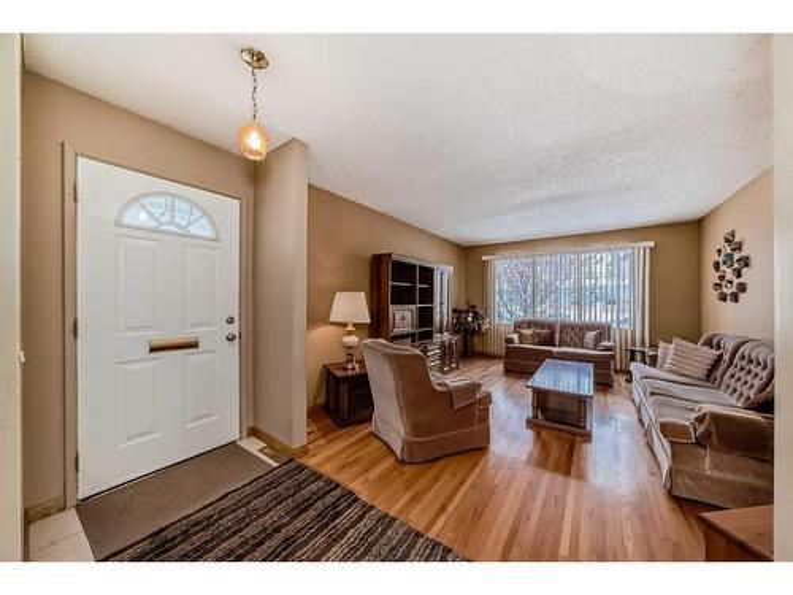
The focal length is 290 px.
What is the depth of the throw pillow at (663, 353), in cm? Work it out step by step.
Opposite edges: (665, 341), (659, 368)
Actual size ~ 32.0 cm
Size in the image = sqrt((665 - 659)**2 + (368 - 341)**2) = 28 px
Distance from the camera = focal length * actual size / size in the image = 290 * 32.0 / 28 = 331.4 cm
